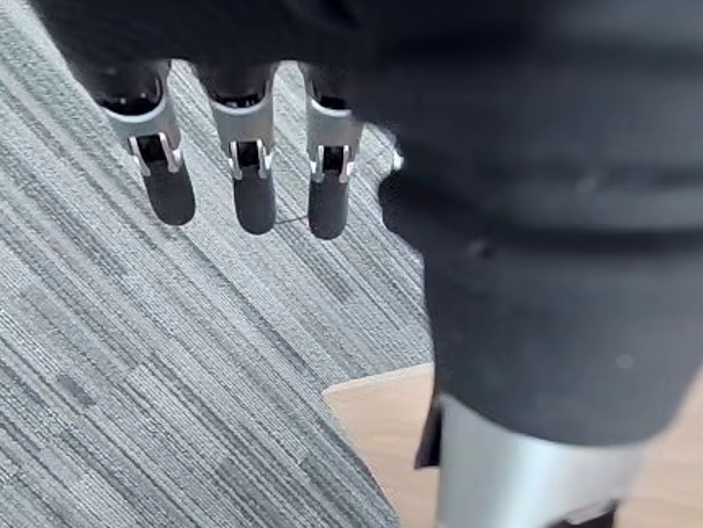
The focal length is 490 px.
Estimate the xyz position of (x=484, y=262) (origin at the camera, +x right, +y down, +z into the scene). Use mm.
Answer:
(13, 0, 50)

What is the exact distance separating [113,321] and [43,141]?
0.778 ft

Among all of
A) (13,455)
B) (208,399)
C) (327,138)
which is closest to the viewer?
(327,138)

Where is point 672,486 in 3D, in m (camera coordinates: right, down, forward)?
(0.174, 0.121, 0.275)

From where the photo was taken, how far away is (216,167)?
689 mm

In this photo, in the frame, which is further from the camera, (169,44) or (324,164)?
(324,164)

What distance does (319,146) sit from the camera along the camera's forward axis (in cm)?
15.2

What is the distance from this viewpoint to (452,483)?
59 mm

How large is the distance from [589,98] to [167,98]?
0.111 meters

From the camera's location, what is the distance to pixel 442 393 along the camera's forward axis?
61 millimetres

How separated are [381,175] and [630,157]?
77.7cm

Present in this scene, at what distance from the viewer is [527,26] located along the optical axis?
0.045m

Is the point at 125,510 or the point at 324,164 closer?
the point at 324,164

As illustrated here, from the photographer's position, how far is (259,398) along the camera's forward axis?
0.612 metres

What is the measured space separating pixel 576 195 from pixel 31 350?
1.997 feet

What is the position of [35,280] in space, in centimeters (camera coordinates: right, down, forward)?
(-35.9, 1.8, 54.3)

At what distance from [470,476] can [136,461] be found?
0.570m

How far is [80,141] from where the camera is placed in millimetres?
619

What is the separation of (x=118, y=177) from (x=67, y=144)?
0.226 ft

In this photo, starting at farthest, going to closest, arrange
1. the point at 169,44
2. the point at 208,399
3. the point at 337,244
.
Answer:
the point at 337,244
the point at 208,399
the point at 169,44

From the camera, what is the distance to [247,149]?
15.5cm

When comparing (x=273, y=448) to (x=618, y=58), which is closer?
(x=618, y=58)

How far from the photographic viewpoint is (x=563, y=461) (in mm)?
53
